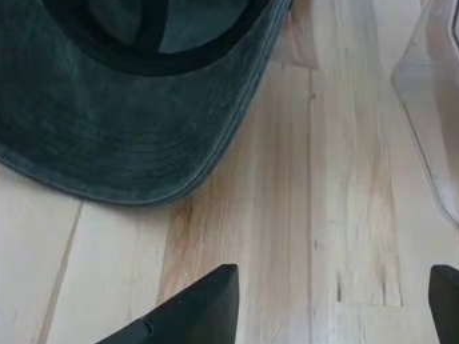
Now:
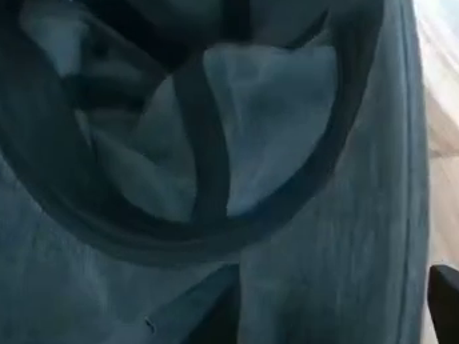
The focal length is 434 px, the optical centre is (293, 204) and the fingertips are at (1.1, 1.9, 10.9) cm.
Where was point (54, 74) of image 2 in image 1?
out of view
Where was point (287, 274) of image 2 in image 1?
[188, 96]
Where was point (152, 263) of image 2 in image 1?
[109, 64]
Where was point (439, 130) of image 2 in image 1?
[306, 51]
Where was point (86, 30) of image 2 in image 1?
out of view
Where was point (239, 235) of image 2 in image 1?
[165, 66]
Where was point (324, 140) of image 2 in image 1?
[229, 31]
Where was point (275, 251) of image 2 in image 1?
[185, 82]
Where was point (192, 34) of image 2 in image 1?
out of view
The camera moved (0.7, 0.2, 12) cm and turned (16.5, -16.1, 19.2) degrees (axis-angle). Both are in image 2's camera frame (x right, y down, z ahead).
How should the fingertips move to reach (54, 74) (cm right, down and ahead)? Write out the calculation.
In image 1: out of view, so can't triangulate
Depth by eye ≈ 16.8 cm
Right of the camera ≈ -9.4 cm
Down from the camera ≈ -5.1 cm
Offset = (right, down, depth) - fingertips = (-9.4, -5.1, 16.8) - (1.1, 1.9, 10.9) = (-10.5, -7.0, 5.9) cm
Between the fingers? no
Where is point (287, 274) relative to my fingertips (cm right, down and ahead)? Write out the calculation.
In image 1: (188, 96)
Lens distortion: small
Without the rotation = (188, 96) rotated by (-16.5, 16.1, -19.2) degrees = (304, 241)
Disparity in y = 241 - 274 = -33 px
Pixels from centre = 241 - 204 = 37 px
Depth = (focal length · move down - pixels from centre · move ahead) / disparity = (434 · 0.2 - 37 · 12) / (-33) = (86.8 - 444) / (-33) = -357.2 / (-33) = 10.8 cm
Right of the camera = (x - centre x) · depth / focal length = (287 - 293) · 10.8 / 434 = -0.1 cm
Down from the camera = (y - centre y) · depth / focal length = (274 - 204) · 10.8 / 434 = 1.7 cm
Offset = (right, down, depth) - fingertips = (-0.1, 1.7, 10.8) - (1.1, 1.9, 10.9) = (-1.2, -0.2, -0.1) cm
Between the fingers? yes
